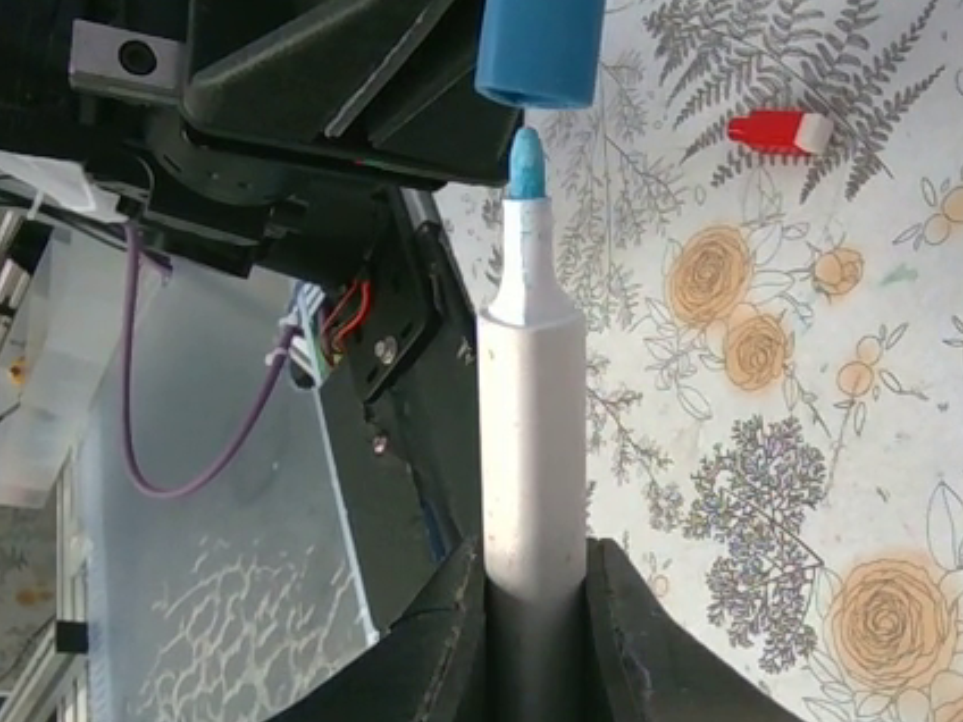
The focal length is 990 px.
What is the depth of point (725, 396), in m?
0.352
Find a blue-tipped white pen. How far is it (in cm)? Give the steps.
Position in the image: (528, 323)
Endpoints: (485, 545), (585, 544)
Span in the image = sqrt((585 - 485)**2 + (545 - 544)**2) = 100 px
Real span ~ 1.2 cm
Depth = focal length * real span / span in the image = 990 * 1.2 / 100 = 11.9 cm
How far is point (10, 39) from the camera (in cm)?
21.9
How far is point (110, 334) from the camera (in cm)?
90.5
